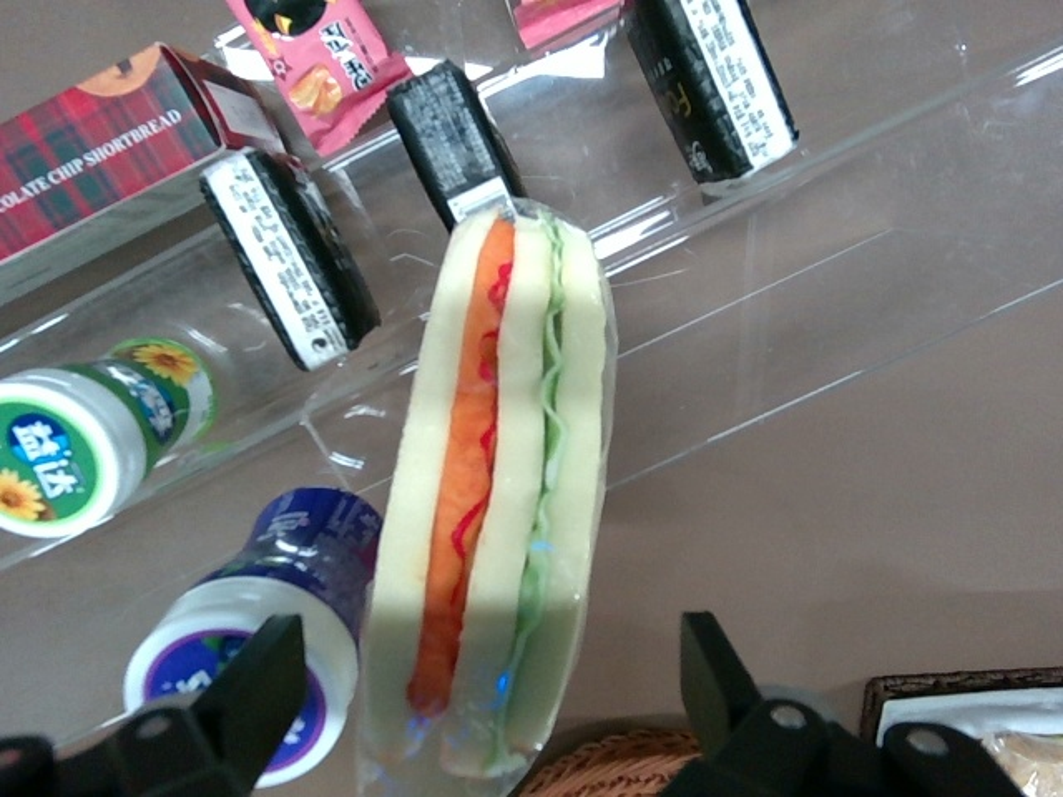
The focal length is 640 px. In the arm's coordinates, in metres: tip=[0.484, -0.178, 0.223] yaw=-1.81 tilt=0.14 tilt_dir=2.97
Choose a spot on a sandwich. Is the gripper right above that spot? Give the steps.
Sandwich: pixel (477, 605)
Spot straight below the gripper: (498, 619)
Error right in the picture ≈ -0.005 m
Error up in the picture ≈ 0.006 m
Picture right, in the arm's axes = (cos(yaw), sin(yaw)) = (cos(-1.81), sin(-1.81)) = (-0.237, -0.972)
Picture up, in the arm's axes = (-sin(yaw), cos(yaw)) = (0.972, -0.237)
Move = error right × picture right + error up × picture up = -0.005 × (-0.237, -0.972) + 0.006 × (0.972, -0.237) = (0.007, 0.003) m
Goal = tip + move = (0.484, -0.178) + (0.007, 0.003) = (0.491, -0.175) m
Length of the move = √(0.007² + 0.003²) = 0.008 m
Lined up (within 0.02 m)? 0.008 < 0.02, so yes
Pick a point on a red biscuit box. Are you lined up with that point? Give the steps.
Red biscuit box: pixel (102, 161)
Spot straight below the gripper: (498, 619)
Error right in the picture ≈ -0.148 m
Error up in the picture ≈ 0.119 m
Picture right, in the arm's axes = (cos(yaw), sin(yaw)) = (cos(-1.81), sin(-1.81)) = (-0.237, -0.972)
Picture up, in the arm's axes = (-sin(yaw), cos(yaw)) = (0.972, -0.237)
Move = error right × picture right + error up × picture up = -0.148 × (-0.237, -0.972) + 0.119 × (0.972, -0.237) = (0.151, 0.116) m
Goal = tip + move = (0.484, -0.178) + (0.151, 0.116) = (0.635, -0.062) m
Length of the move = √(0.151² + 0.116²) = 0.190 m
Lined up (within 0.02 m)? 0.190 ≥ 0.02, so no
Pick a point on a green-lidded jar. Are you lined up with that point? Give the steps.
Green-lidded jar: pixel (87, 427)
Spot straight below the gripper: (498, 619)
Error right in the picture ≈ -0.134 m
Error up in the picture ≈ 0.033 m
Picture right, in the arm's axes = (cos(yaw), sin(yaw)) = (cos(-1.81), sin(-1.81)) = (-0.237, -0.972)
Picture up, in the arm's axes = (-sin(yaw), cos(yaw)) = (0.972, -0.237)
Move = error right × picture right + error up × picture up = -0.134 × (-0.237, -0.972) + 0.033 × (0.972, -0.237) = (0.064, 0.122) m
Goal = tip + move = (0.484, -0.178) + (0.064, 0.122) = (0.548, -0.056) m
Length of the move = √(0.064² + 0.122²) = 0.138 m
Lined up (within 0.02 m)? 0.138 ≥ 0.02, so no
